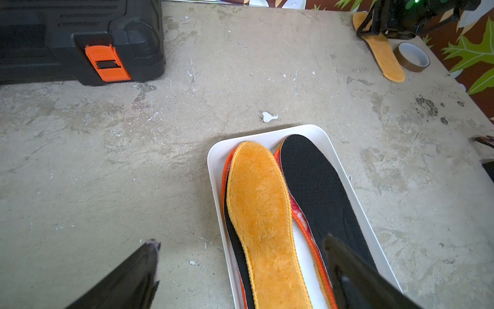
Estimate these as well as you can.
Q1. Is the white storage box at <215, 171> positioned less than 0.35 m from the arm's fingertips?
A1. Yes.

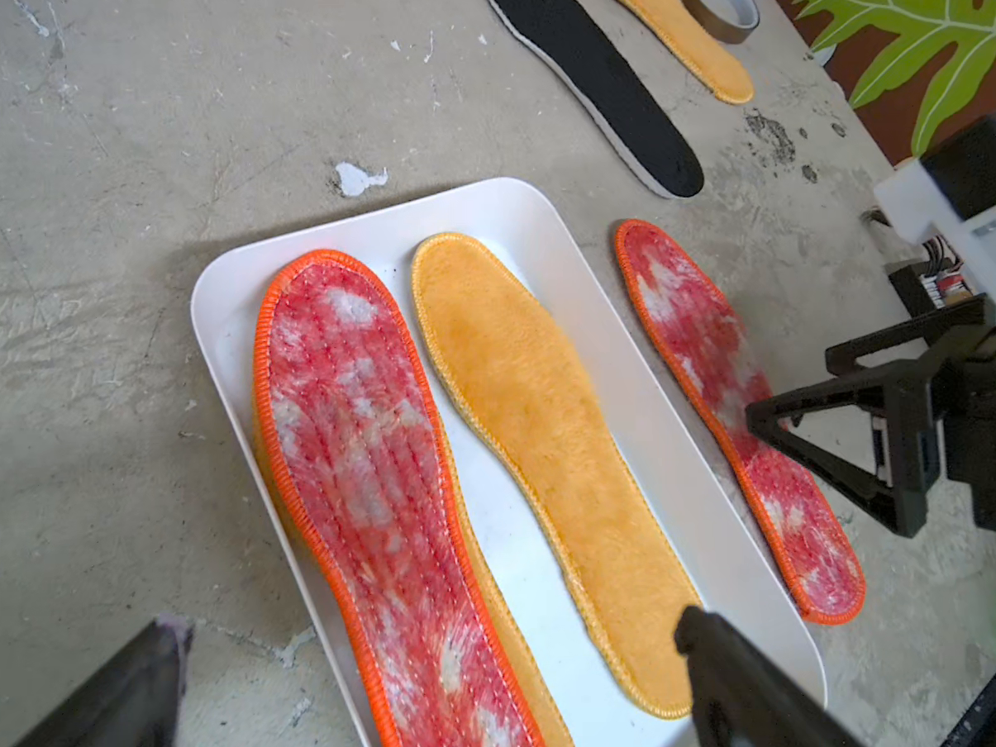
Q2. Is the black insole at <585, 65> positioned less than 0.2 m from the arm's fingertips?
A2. No.

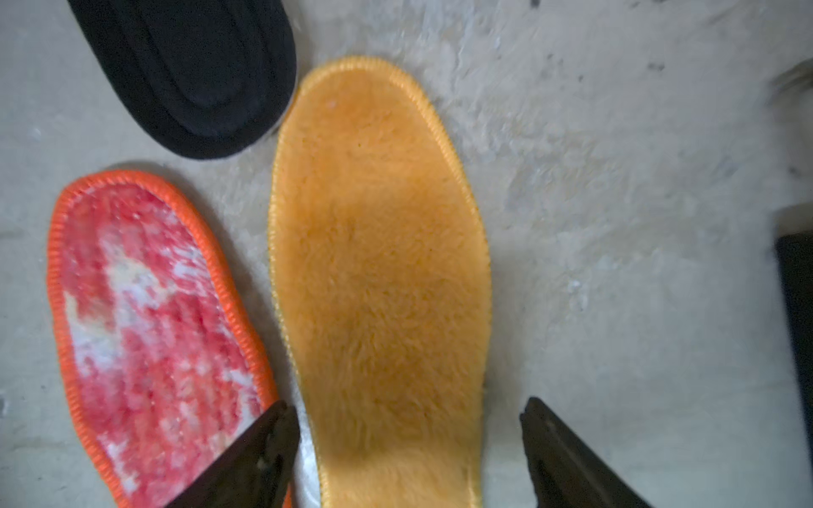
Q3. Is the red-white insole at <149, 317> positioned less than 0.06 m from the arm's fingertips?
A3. No.

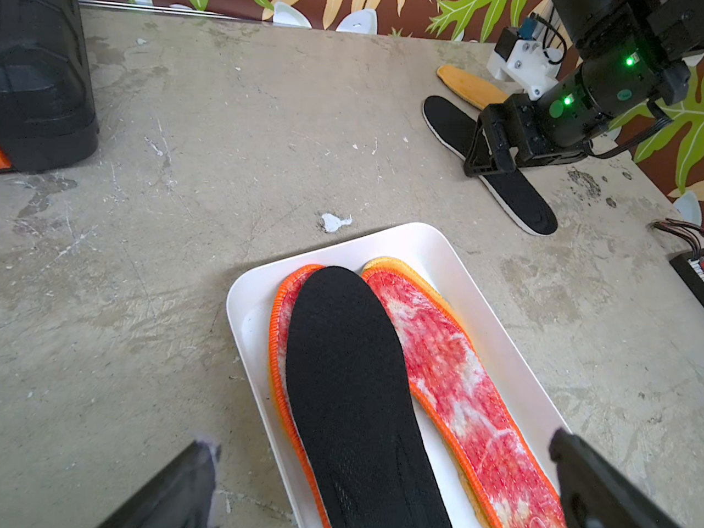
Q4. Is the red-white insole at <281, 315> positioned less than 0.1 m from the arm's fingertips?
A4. No.

